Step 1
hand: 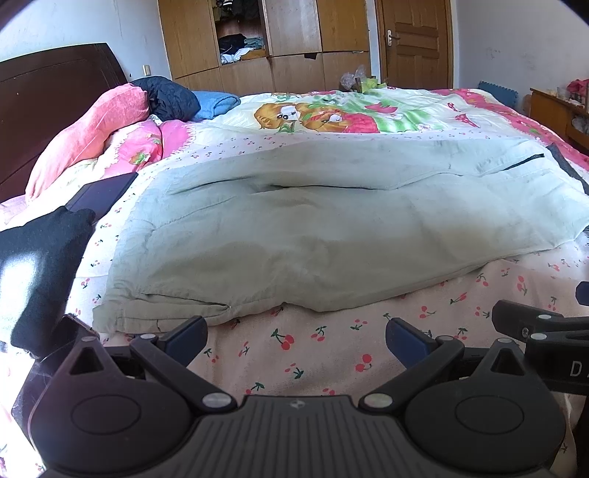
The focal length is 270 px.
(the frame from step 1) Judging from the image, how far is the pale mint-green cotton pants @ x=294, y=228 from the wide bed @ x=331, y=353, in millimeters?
149 mm or so.
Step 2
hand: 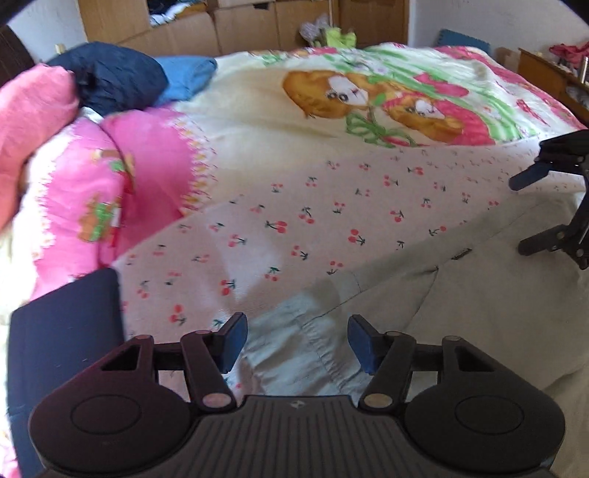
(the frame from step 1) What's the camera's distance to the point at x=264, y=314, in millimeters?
That's 216 mm.
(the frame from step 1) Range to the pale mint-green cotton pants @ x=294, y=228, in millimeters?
Somewhere near 296 mm.
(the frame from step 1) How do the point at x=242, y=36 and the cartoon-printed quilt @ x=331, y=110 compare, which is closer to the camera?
It looks like the cartoon-printed quilt @ x=331, y=110 is nearer.
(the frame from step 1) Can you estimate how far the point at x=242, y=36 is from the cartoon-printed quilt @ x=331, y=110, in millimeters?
It's about 2141 mm.
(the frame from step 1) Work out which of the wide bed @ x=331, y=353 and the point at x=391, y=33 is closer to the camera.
The wide bed @ x=331, y=353 is nearer.
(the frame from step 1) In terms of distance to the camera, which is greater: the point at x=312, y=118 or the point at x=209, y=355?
The point at x=312, y=118, by depth.
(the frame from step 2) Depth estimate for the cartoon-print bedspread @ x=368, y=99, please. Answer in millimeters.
Maybe 405 mm.
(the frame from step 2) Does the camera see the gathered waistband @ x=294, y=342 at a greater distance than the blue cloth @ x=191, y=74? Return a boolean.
false
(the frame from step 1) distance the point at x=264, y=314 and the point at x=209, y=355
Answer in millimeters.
Roughly 56 mm.
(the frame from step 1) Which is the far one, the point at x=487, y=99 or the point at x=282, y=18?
It's the point at x=282, y=18.
